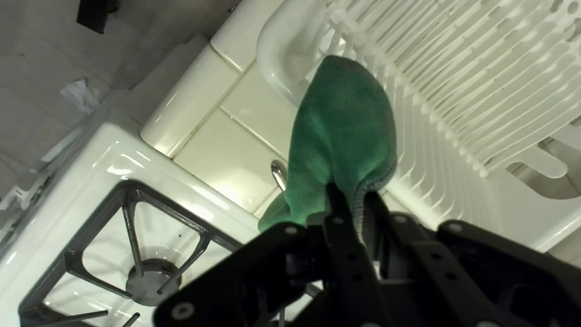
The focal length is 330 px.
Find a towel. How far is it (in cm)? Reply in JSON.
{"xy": [342, 122], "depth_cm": 15.0}
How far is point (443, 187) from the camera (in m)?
0.29
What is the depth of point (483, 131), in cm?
39.1
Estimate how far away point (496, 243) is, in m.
0.11
